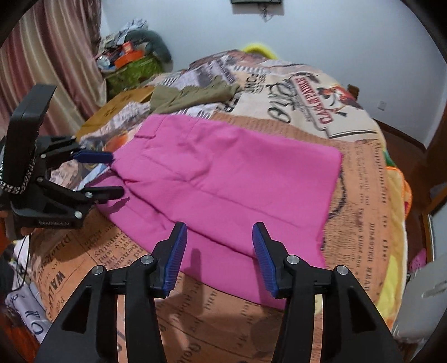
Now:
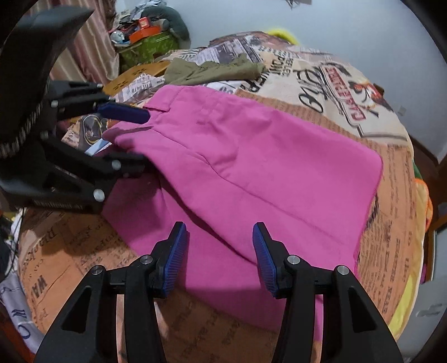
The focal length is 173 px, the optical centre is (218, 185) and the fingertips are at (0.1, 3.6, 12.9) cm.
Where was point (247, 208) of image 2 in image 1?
[219, 208]
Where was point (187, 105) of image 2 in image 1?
[169, 131]
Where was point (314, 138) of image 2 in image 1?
[275, 148]
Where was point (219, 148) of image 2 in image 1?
[195, 165]
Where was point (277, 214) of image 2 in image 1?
[244, 211]
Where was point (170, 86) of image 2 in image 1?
[154, 115]
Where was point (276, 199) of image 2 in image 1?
[243, 199]
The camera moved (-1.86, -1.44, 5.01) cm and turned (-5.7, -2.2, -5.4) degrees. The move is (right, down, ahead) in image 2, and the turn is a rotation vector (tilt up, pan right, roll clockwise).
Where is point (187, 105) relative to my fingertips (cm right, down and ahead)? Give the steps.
Match in image 1: (169, 131)
Lens distortion: small
With the camera's turn undone = (169, 131) rotated by (5.7, 2.2, 5.4) degrees = (181, 108)
Shift in x = 181 - 187 = -6 px, too small to triangulate
Depth: about 21.2 cm
Right of the camera: about -4.2 cm
Down from the camera: about -10.6 cm
From the fingertips = (right, down, depth) - fingertips = (-4.2, -10.6, 21.2) - (0.1, 3.6, 12.9) = (-4.3, -14.2, 8.3) cm
Between the fingers? no
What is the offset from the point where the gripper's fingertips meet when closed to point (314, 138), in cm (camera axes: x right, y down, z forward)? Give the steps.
Match in image 1: (275, 148)
Lens distortion: too large to triangulate
Depth: about 17.3 cm
Right of the camera: about 11.2 cm
Down from the camera: about -5.4 cm
From the fingertips = (right, down, depth) - fingertips = (11.2, -5.4, 17.3) - (0.1, 3.6, 12.9) = (11.1, -9.0, 4.4) cm
Between the fingers? no
